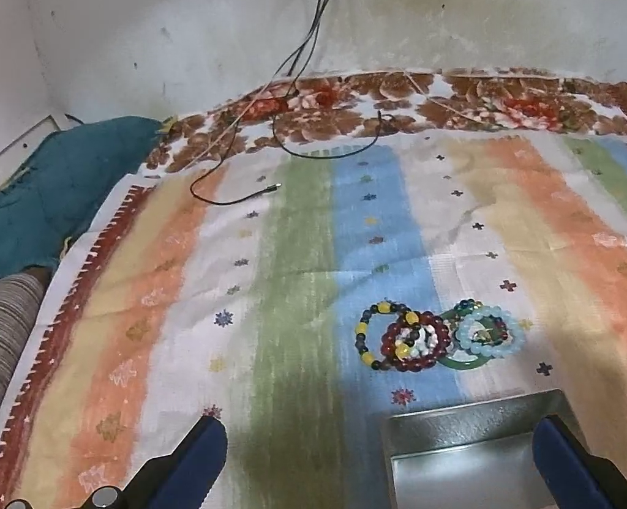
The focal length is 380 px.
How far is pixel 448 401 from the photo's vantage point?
0.301 meters

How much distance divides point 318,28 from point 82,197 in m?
0.707

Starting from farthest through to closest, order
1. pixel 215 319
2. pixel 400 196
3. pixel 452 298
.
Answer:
pixel 400 196
pixel 215 319
pixel 452 298

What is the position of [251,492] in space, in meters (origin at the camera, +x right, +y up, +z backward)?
(-0.058, -0.190, -0.262)

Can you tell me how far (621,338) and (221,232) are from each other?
0.569 metres

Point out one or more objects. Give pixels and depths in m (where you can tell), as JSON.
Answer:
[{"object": "rectangular metal tin", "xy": [465, 475], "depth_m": 0.239}, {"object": "thicker blanket", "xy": [508, 109], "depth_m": 0.791}, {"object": "bracelets", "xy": [434, 337]}, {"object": "teal pillow", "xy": [37, 200]}]

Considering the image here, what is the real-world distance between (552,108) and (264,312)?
2.827 ft

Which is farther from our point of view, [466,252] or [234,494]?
[466,252]

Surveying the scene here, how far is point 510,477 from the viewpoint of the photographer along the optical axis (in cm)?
22.7

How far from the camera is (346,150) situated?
74.2cm

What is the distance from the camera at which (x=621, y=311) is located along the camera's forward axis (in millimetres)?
325

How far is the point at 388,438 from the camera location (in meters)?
0.235

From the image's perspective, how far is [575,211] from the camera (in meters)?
0.485

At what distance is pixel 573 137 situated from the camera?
2.262 ft

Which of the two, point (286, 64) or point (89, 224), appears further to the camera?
point (286, 64)

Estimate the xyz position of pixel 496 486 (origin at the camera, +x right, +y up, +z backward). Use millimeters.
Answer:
(138, -179, -225)

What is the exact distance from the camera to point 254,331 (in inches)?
15.97
